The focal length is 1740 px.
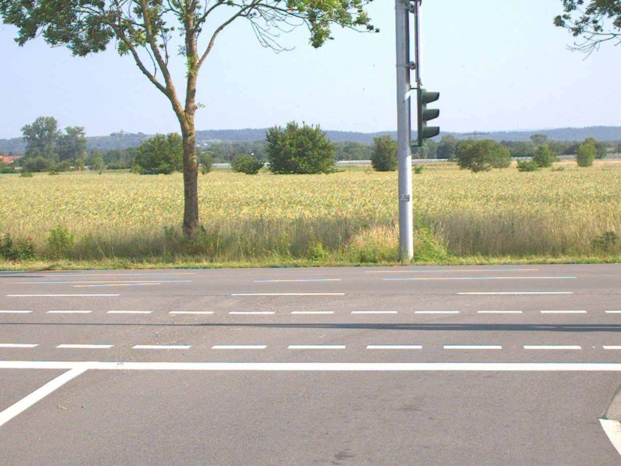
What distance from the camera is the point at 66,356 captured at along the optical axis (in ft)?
48.5

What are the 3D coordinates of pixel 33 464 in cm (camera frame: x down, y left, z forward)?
(124, 149, 940)

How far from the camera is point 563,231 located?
4641 cm

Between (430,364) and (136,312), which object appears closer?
(430,364)

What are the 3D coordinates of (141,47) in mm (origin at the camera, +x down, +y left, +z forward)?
(-4773, 4374, 45188)

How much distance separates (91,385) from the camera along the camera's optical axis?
42.2ft

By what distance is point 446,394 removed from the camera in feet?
39.8

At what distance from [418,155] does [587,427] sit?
80.5 feet

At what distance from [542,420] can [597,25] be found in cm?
3524

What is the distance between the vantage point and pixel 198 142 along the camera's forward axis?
4378 cm

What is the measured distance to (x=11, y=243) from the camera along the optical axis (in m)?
44.0

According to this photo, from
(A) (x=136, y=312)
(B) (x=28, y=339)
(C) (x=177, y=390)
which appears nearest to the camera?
(C) (x=177, y=390)

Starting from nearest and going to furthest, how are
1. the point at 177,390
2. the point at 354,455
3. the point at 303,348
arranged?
the point at 354,455 → the point at 177,390 → the point at 303,348

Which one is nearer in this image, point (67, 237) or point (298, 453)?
point (298, 453)

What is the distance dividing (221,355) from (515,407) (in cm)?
393

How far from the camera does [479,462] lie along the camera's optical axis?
9.53 metres

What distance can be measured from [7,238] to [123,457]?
34.8 m

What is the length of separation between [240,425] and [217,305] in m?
10.1

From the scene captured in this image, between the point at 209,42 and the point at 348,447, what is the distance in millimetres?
34236

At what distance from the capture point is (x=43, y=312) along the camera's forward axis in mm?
19868

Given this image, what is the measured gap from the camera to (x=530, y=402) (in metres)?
11.9

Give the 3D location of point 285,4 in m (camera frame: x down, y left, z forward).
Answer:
(-5.79, 0.63, 44.33)
